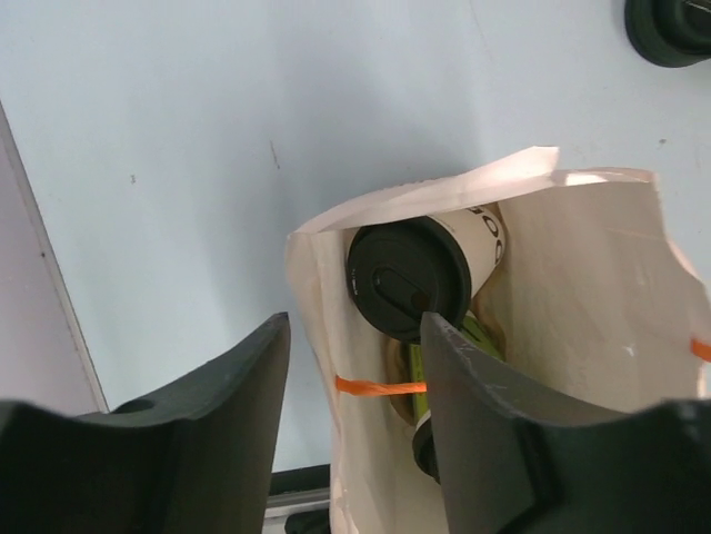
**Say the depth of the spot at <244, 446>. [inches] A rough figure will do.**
4 inches

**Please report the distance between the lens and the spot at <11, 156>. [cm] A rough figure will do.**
42 centimetres

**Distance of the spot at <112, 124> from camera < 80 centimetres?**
Yes

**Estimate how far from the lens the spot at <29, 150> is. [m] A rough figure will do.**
0.42 metres

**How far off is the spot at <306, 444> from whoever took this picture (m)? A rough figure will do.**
0.46 metres

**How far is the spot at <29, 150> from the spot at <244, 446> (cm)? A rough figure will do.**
46 centimetres

